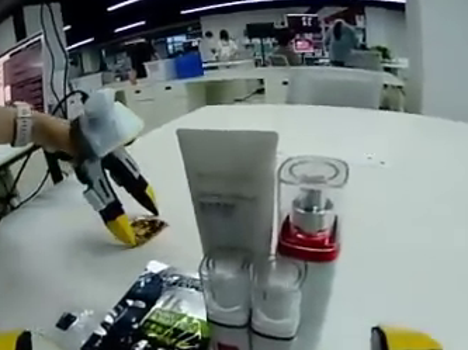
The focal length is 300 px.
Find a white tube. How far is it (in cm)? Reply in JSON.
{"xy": [229, 193], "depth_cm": 16.6}
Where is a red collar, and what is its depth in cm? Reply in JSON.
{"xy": [308, 246], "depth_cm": 15.3}
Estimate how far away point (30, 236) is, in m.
0.457
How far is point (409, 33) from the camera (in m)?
1.956
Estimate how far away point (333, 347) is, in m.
0.217
